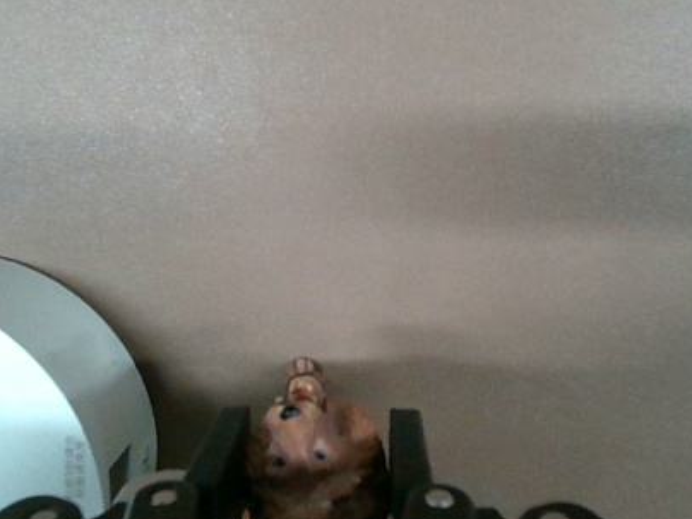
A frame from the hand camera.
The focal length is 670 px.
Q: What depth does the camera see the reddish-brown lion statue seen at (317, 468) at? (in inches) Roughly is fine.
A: 5 inches.
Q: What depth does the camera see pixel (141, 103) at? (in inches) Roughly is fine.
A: 7 inches.
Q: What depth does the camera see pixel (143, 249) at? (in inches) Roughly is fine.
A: 8 inches.
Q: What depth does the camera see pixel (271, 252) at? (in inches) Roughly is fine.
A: 8 inches.
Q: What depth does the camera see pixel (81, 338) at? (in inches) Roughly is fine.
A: 7 inches.
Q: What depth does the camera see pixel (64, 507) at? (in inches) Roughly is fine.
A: 5 inches.
